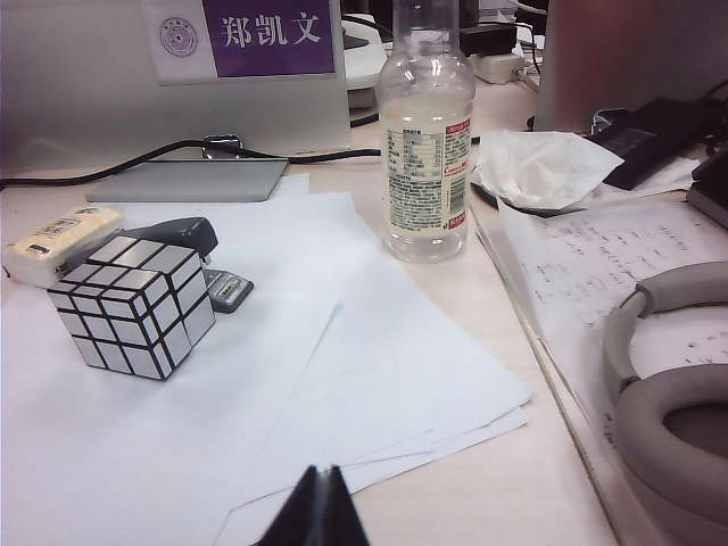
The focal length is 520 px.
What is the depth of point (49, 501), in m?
0.240
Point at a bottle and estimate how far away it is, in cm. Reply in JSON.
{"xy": [424, 138], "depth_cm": 33.4}
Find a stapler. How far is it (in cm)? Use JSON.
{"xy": [188, 238], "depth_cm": 33.0}
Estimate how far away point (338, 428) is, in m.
0.266
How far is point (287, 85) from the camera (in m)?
0.543
